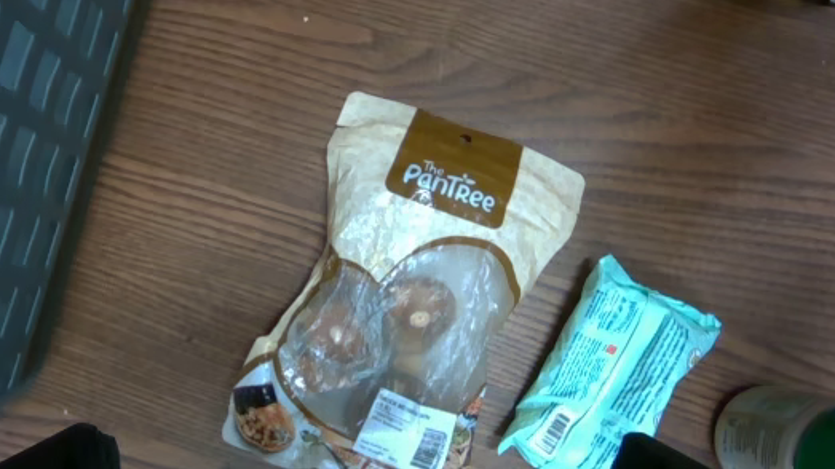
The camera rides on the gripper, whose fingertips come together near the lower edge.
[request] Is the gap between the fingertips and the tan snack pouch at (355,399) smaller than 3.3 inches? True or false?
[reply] False
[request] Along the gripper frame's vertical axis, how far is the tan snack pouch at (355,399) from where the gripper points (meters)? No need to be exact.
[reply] Down by 0.11 meters
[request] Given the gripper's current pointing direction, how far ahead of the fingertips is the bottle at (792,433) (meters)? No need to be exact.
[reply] 0.12 meters
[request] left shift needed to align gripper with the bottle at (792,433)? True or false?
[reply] False
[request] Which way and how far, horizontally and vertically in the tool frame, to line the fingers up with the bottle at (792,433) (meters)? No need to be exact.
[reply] Right by 0.22 meters, down by 0.11 meters
